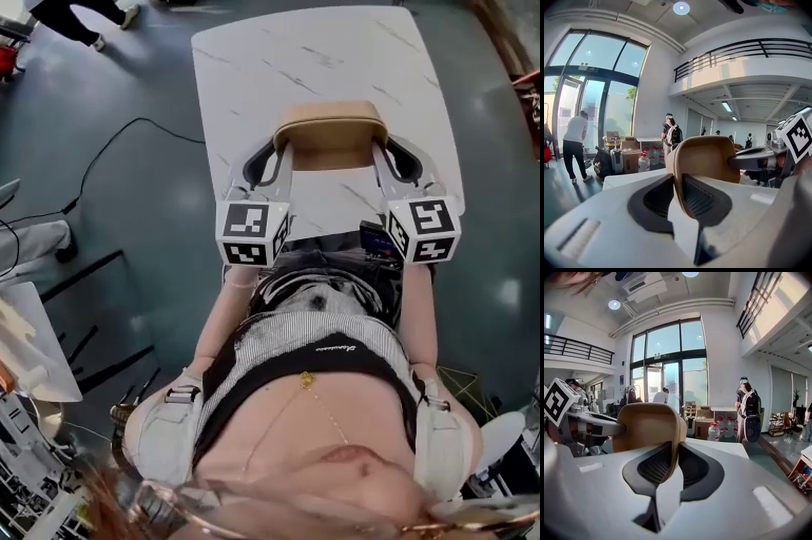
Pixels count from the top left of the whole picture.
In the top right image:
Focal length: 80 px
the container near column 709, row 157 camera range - 0.15 m
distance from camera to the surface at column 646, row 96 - 2.29 m
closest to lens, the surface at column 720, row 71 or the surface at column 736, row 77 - The surface at column 736, row 77
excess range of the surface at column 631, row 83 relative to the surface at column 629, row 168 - 0.55 m
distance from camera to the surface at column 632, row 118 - 2.27 m
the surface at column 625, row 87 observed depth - 2.02 m
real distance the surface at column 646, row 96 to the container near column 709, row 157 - 2.71 m
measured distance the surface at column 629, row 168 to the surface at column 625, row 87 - 2.40 m
